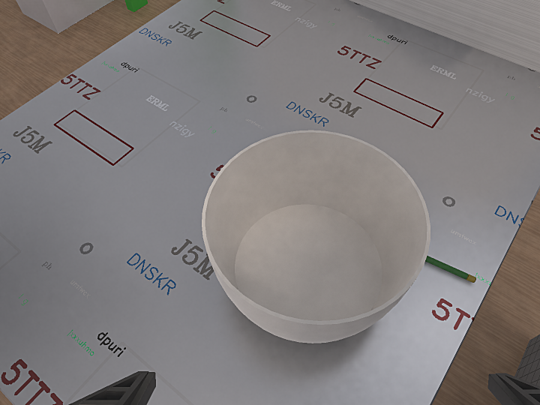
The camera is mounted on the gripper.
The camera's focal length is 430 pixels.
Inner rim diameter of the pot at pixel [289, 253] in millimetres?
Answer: 227 mm
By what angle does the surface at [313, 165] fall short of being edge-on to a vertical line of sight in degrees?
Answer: 8°
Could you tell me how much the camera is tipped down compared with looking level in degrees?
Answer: 56°
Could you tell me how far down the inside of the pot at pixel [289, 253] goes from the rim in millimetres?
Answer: 123 mm
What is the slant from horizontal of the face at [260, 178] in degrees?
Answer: 82°
